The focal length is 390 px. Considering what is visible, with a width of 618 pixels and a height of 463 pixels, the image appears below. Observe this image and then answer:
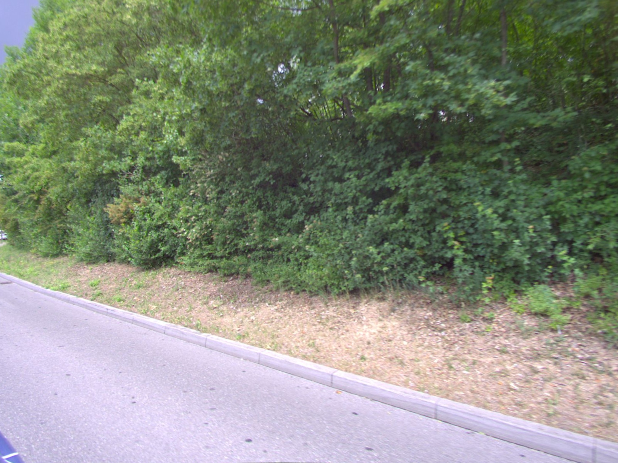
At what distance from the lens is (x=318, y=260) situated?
5880 millimetres

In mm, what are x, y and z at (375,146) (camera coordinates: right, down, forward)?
(866, -1099, 5159)

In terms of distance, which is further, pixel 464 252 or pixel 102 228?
pixel 102 228

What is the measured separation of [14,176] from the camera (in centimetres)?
1525

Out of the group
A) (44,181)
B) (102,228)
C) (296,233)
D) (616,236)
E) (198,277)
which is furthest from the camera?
(44,181)

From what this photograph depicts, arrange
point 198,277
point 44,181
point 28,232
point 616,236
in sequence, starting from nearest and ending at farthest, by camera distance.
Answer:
point 616,236
point 198,277
point 44,181
point 28,232

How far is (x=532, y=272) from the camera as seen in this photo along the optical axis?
14.1 ft

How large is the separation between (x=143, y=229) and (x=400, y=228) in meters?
6.13

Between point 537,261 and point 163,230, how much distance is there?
6.85m

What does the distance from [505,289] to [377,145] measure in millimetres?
2261

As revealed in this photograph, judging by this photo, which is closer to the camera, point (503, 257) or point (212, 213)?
point (503, 257)

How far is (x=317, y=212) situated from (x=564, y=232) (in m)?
3.84

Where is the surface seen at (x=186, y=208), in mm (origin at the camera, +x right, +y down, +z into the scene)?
(-2574, -469, 7929)

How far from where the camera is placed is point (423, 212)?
463 centimetres

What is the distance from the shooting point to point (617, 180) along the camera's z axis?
420cm

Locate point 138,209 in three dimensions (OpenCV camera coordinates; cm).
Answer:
(-400, -50, 876)

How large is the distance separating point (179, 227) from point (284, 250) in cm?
313

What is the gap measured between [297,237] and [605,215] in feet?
13.5

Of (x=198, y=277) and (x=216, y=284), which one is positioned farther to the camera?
(x=198, y=277)

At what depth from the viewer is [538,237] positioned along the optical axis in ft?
13.2

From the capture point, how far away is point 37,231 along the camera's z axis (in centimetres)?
1551

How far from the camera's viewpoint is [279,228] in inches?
287

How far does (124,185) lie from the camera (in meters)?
9.31
